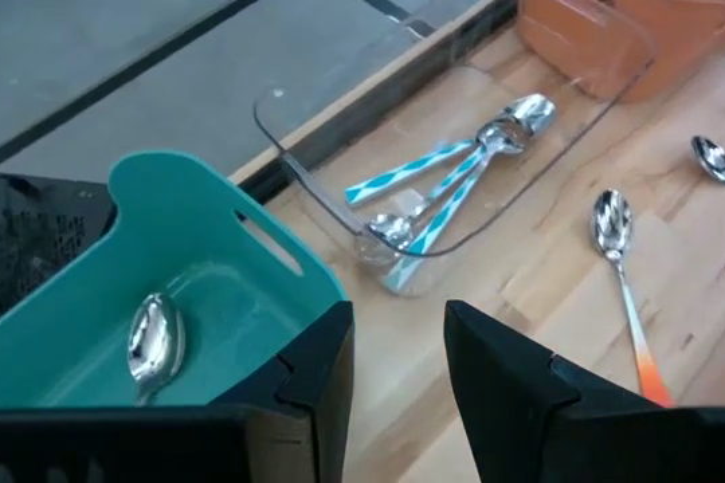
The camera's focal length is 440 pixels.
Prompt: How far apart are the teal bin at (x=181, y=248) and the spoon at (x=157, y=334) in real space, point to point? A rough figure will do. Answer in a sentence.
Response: The actual distance between the teal bin at (x=181, y=248) and the spoon at (x=157, y=334) is close to 0.06 metres.

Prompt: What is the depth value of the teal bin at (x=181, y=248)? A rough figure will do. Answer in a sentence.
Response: The teal bin at (x=181, y=248) has a depth from the camera of 0.32 metres.

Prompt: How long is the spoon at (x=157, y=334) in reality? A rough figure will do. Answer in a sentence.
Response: The physical length of the spoon at (x=157, y=334) comes to roughly 0.07 metres.

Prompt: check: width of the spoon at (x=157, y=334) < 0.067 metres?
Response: Yes

